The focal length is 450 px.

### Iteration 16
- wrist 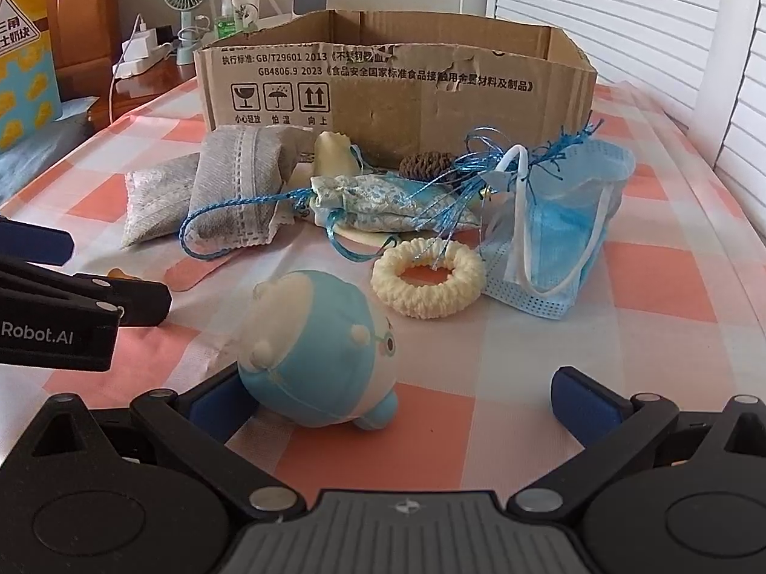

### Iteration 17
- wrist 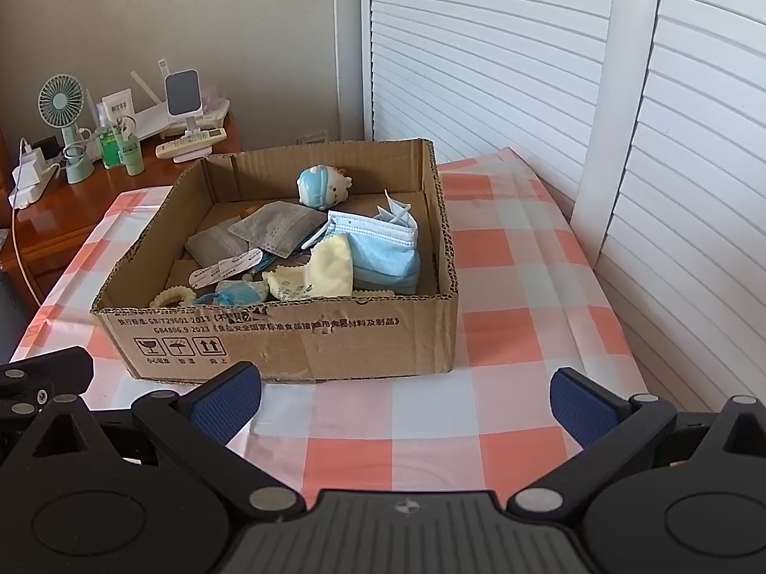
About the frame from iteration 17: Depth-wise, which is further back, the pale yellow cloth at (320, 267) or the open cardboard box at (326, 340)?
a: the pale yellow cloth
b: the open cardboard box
a
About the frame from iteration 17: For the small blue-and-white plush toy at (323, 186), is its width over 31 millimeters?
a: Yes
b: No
a
